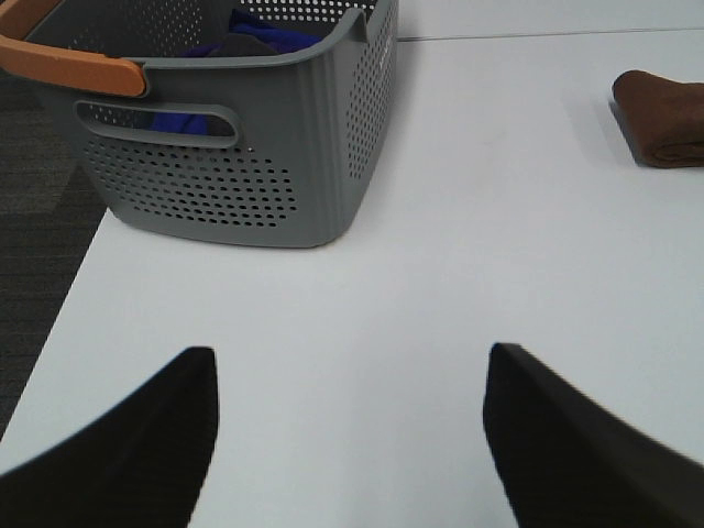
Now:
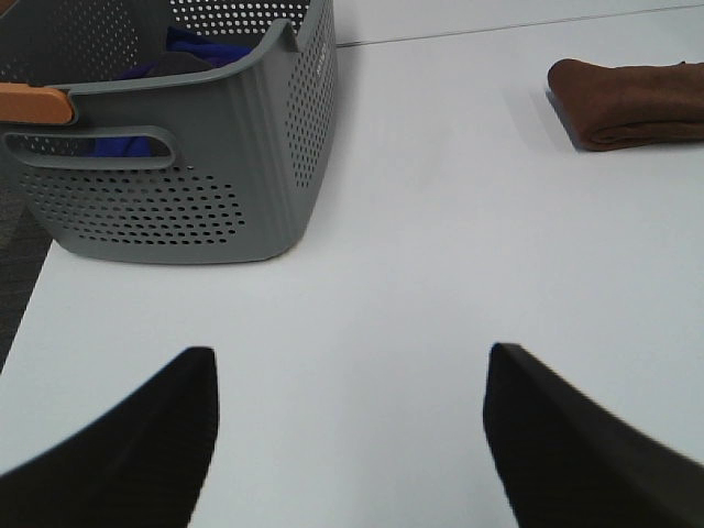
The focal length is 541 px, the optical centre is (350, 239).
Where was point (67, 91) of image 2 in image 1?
[142, 65]
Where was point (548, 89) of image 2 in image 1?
[612, 100]
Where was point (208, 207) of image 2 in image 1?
[263, 190]
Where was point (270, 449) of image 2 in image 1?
[304, 435]
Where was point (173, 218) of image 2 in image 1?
[227, 198]
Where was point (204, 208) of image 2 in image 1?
[258, 191]
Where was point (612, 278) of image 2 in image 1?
[666, 300]
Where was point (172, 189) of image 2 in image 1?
[230, 169]
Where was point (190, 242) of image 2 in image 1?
[241, 223]
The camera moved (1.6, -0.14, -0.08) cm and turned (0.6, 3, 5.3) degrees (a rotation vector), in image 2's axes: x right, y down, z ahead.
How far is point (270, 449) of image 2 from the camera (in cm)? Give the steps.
In image 1: (304, 435)
Lens distortion: small
Without the rotation = (304, 435) rotated by (-0.6, -3, -5.3) degrees = (294, 447)
Parallax in x = 294 - 270 = 24 px
Pixels from centre = 294 - 350 = -56 px
Depth = (focal length × move right - pixels from centre × move ahead) / parallax = (541 × 1.6 - (-56) × (-0.08)) / 24 = (865.6 - 4.48) / 24 = 861.12 / 24 = 35.9 cm
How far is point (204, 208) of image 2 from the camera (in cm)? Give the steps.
In image 1: (258, 191)
Lens distortion: small
Without the rotation = (258, 191) rotated by (-0.6, -3, -5.3) degrees = (225, 206)
Parallax in x = 225 - 204 = 21 px
Pixels from centre = 225 - 350 = -125 px
Depth = (focal length × move right - pixels from centre × move ahead) / parallax = (541 × 1.6 - (-125) × (-0.08)) / 21 = (865.6 - 10) / 21 = 855.6 / 21 = 40.7 cm
